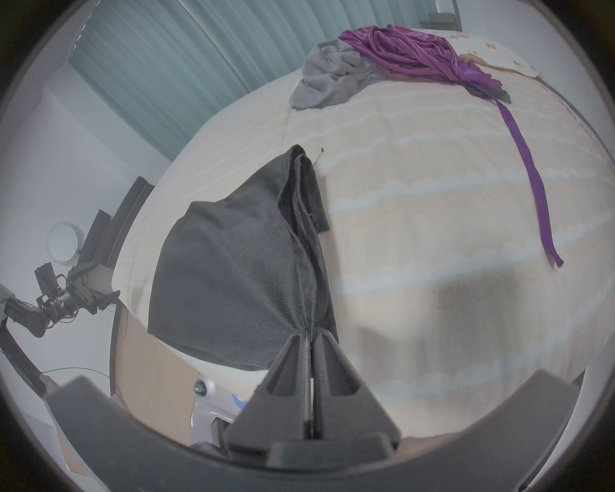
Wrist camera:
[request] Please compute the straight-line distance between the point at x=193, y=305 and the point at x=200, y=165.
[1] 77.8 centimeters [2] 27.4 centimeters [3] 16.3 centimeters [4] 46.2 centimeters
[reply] 4
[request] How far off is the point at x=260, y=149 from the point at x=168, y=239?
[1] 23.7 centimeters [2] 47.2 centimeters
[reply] 1
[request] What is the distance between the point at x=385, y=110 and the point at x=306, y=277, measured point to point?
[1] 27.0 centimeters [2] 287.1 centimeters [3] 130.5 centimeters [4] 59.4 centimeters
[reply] 1
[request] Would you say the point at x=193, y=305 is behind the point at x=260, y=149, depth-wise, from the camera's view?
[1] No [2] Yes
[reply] 1
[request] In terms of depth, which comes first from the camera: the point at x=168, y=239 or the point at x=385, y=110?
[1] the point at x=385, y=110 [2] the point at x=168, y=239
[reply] 1
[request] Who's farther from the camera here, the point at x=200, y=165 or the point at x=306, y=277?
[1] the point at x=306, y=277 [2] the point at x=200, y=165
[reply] 2
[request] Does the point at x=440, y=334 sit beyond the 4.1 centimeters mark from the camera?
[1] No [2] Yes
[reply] 2
